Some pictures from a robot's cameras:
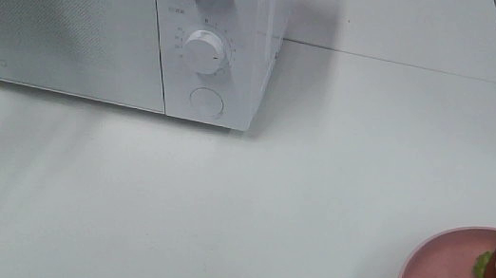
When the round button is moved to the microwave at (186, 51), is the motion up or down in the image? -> up
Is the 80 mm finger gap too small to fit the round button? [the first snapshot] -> nope
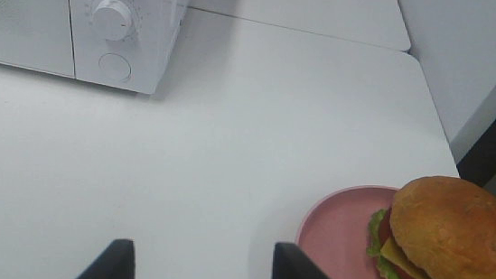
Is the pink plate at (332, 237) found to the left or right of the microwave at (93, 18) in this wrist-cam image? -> right
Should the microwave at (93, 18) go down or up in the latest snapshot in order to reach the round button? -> down
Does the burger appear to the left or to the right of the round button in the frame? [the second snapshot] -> right
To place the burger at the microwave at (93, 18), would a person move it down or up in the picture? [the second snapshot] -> up
